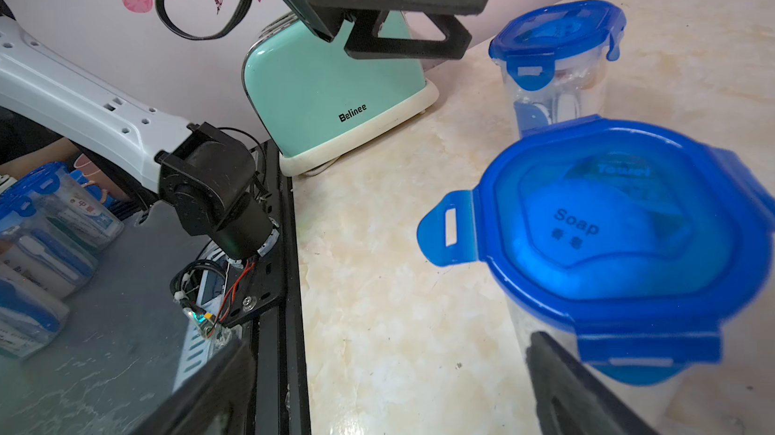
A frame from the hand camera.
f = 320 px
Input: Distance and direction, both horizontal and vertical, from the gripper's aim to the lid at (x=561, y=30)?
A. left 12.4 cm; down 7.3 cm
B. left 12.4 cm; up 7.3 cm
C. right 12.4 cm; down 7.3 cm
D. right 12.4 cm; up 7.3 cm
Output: D.
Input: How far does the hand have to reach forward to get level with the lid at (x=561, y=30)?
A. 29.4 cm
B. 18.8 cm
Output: B.
